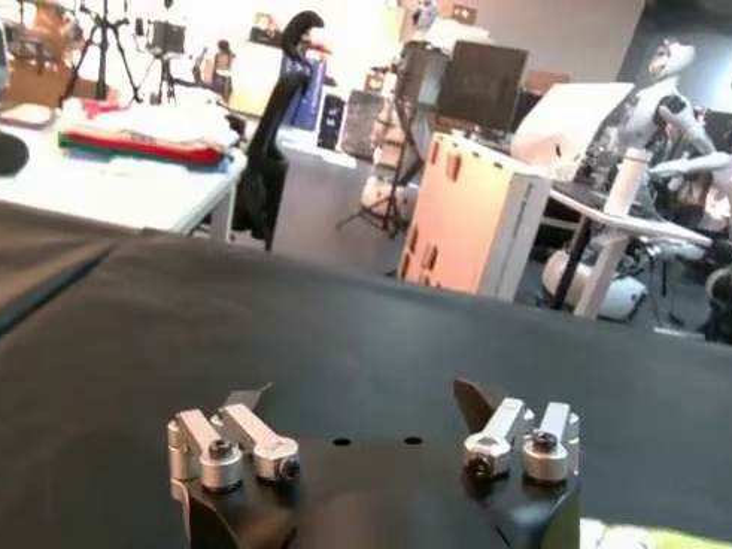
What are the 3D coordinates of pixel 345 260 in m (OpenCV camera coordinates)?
(-0.129, -0.085, 2.946)

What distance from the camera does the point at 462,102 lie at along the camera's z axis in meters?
2.168

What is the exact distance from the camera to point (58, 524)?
0.229 metres

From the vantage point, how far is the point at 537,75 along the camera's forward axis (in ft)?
24.213

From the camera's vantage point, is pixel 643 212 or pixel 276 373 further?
pixel 643 212

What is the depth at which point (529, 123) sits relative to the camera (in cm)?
296.5

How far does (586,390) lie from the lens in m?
0.474

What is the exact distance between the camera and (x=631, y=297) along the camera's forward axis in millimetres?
2822

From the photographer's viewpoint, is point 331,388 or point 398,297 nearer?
point 331,388

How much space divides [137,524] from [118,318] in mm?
203

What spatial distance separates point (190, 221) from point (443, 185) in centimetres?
108.3

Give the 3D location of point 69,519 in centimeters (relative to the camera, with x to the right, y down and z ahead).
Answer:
(-14.6, 12.0, 23.3)

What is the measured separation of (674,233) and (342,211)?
106.86 inches

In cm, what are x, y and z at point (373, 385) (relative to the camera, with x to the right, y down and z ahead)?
(0.6, 9.0, 39.9)

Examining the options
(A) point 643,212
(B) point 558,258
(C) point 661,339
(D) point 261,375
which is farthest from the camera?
(B) point 558,258

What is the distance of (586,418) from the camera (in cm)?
43.0

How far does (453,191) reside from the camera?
1539 mm

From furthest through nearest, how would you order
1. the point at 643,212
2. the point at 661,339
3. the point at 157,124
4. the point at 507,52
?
the point at 507,52
the point at 643,212
the point at 157,124
the point at 661,339

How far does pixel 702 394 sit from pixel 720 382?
59mm

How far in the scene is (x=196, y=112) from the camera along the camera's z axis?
3.202 ft

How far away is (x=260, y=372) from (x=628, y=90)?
2.398 m

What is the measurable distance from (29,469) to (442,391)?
293mm

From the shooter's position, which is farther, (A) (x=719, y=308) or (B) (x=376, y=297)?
(A) (x=719, y=308)
